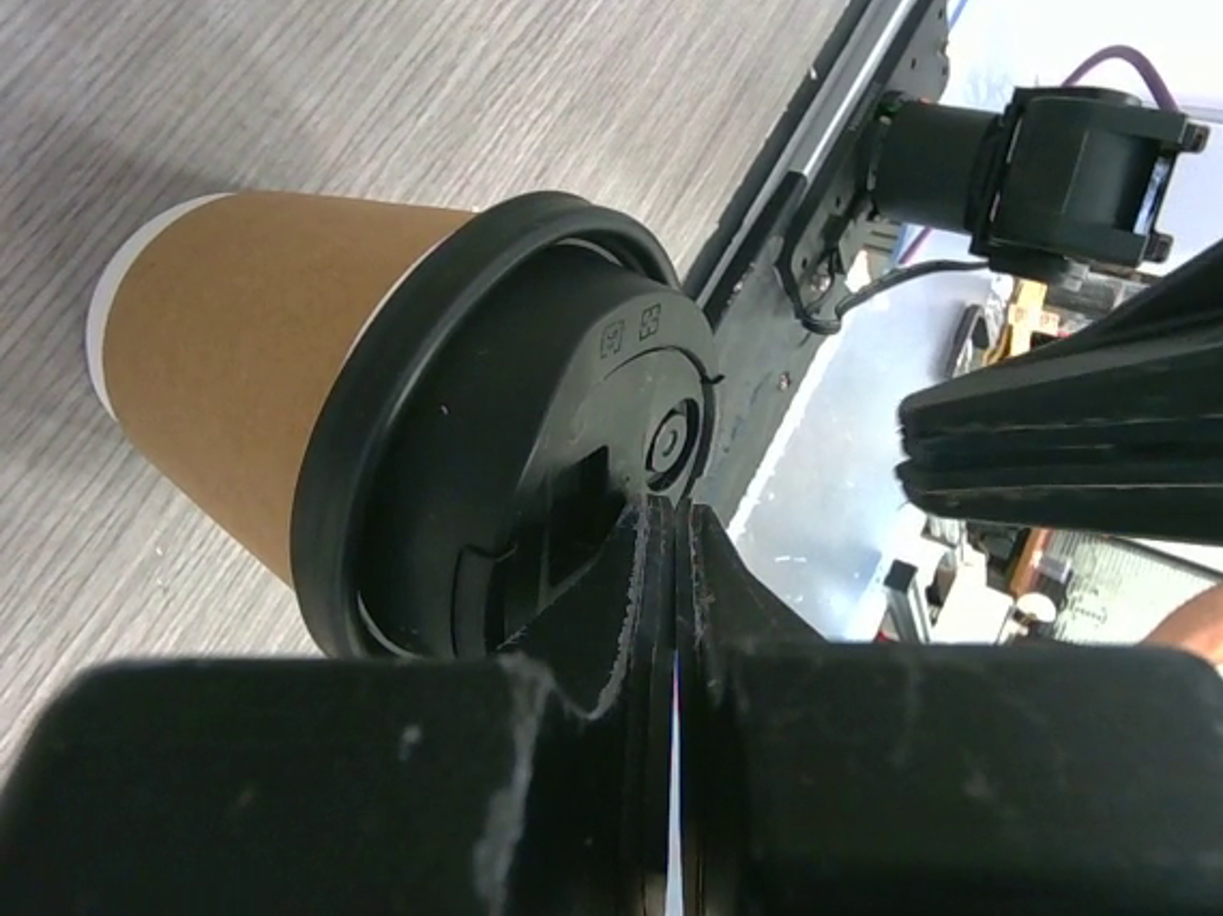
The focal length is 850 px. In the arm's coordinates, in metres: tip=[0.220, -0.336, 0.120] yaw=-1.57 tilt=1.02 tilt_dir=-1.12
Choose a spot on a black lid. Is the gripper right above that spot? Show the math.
Black lid: at (526, 385)
Going straight down, the gripper lands at: (296, 360)
Offset right in the image ≈ -0.030 m (measured parallel to the ground, though from here the point appears right of the landing spot)
Offset up in the image ≈ 0.038 m (measured parallel to the ground, though from here the point appears below the landing spot)
Image right, in the arm's axes = (cos(yaw), sin(yaw)) = (cos(-1.57), sin(-1.57)) = (0.001, -1.000)
Image up, in the arm's axes = (-sin(yaw), cos(yaw)) = (1.000, 0.001)
Move = offset right × image right + offset up × image up = -0.030 × (0.001, -1.000) + 0.038 × (1.000, 0.001) = (0.038, 0.030) m
Target = tip + move = (0.220, -0.336) + (0.038, 0.030) = (0.258, -0.306) m
Distance to move = √(0.038² + 0.030²) = 0.048 m
Lined up (within 0.02 m)? 0.048 ≥ 0.02, so no
